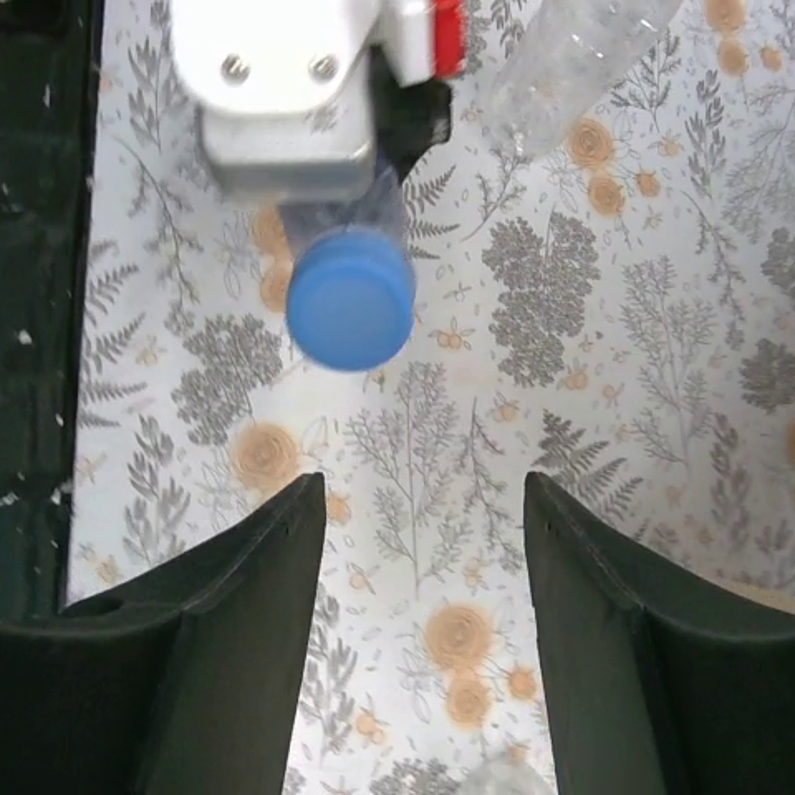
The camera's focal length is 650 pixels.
**Would the blue cap at column 350, row 302 need a longer hook than the bottle at column 578, row 48 to pull it in to the camera?**
no

**If a radar at the camera scanned the scene, which of the bottle at column 578, row 48 or the blue cap at column 350, row 302 would give the shorter echo delay?**
the blue cap

**If the blue cap at column 350, row 302 rolls and bumps the bottle at column 578, row 48, does the bottle at column 578, row 48 get pushed right or left as the camera sees it?**
right

**From the viewpoint of someone standing in front of the camera but facing away from the lens, on which side, left or right, does the bottle at column 578, row 48 sit relative to the blue cap at column 350, row 302?**
right

